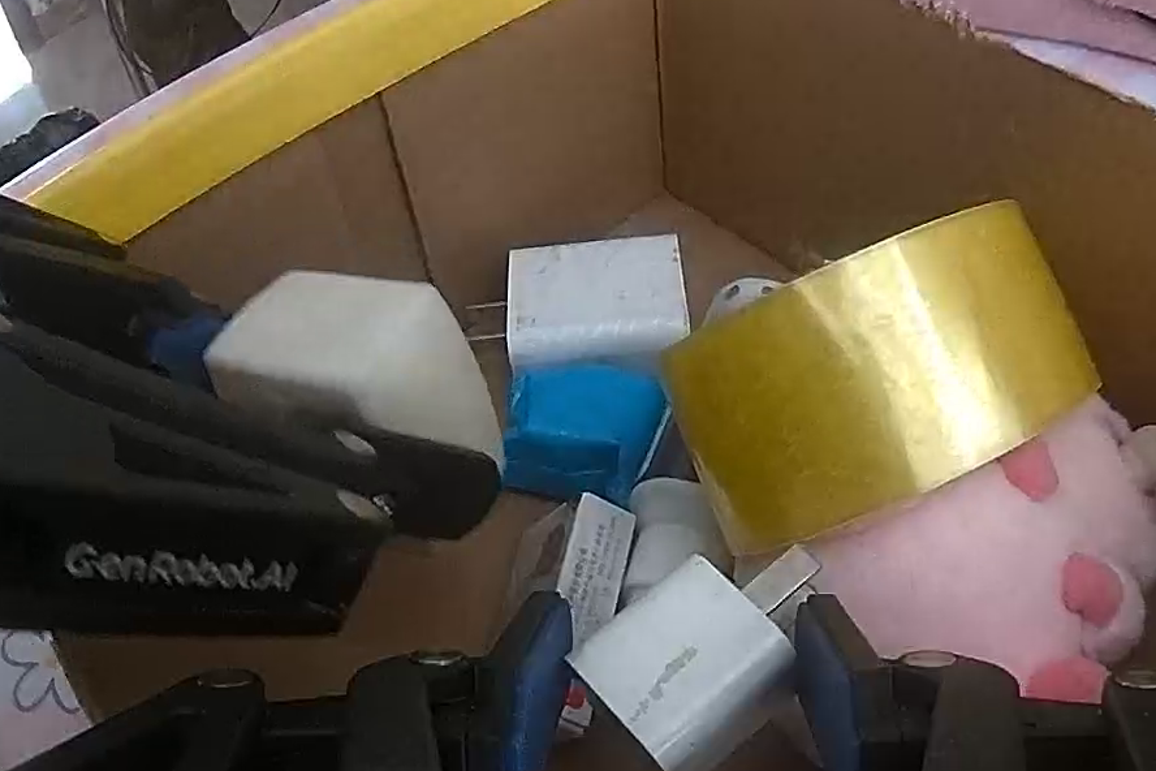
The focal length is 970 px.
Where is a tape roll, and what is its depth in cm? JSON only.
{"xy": [874, 380], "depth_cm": 16.4}
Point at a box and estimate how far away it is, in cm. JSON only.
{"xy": [648, 63], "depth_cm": 29.3}
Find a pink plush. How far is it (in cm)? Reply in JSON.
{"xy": [1025, 563], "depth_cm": 16.1}
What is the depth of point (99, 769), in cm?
6.9
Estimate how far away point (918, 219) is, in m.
0.252
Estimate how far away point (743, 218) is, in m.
0.315
